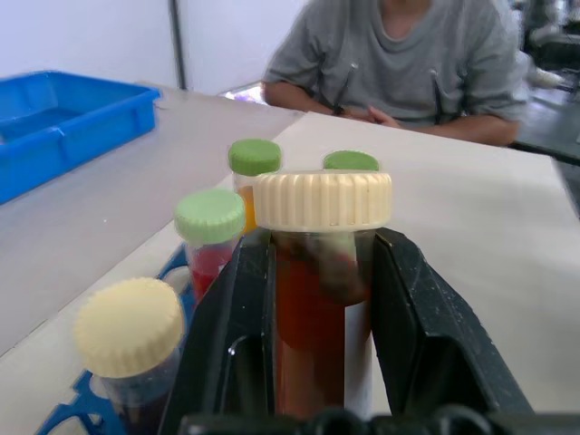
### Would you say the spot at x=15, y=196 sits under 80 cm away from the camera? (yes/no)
Yes

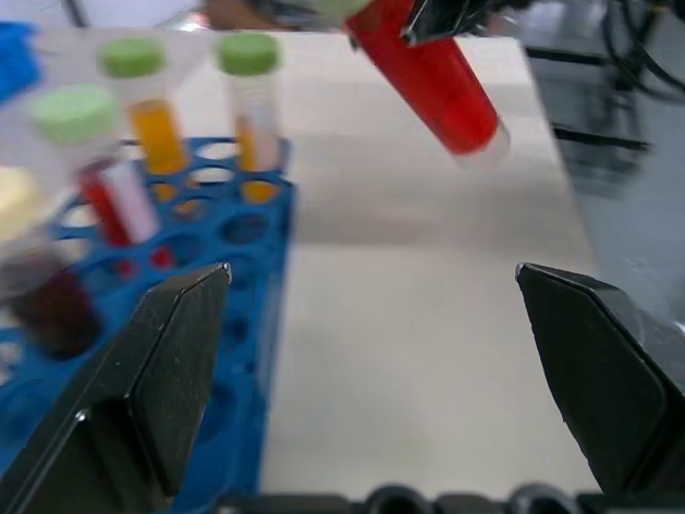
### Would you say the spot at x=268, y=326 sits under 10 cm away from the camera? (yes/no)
No

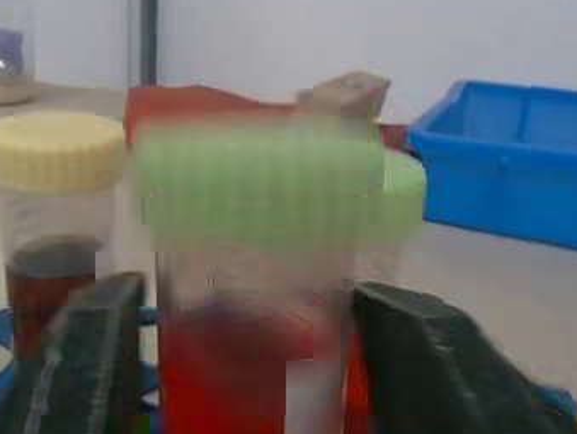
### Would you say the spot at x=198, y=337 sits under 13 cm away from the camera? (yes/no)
Yes

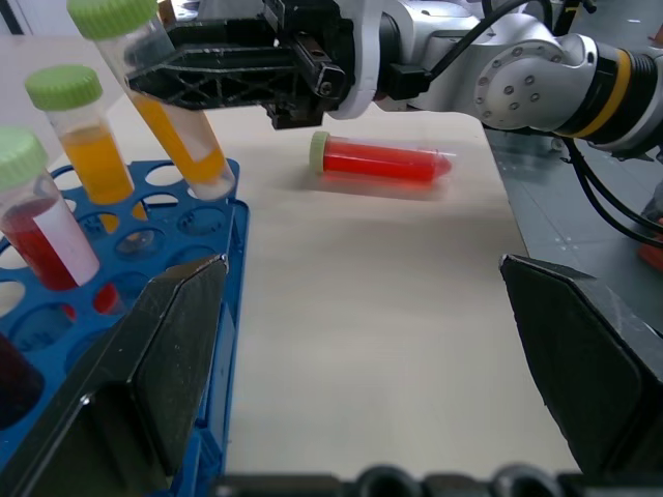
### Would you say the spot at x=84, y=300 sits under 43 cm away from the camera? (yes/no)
Yes

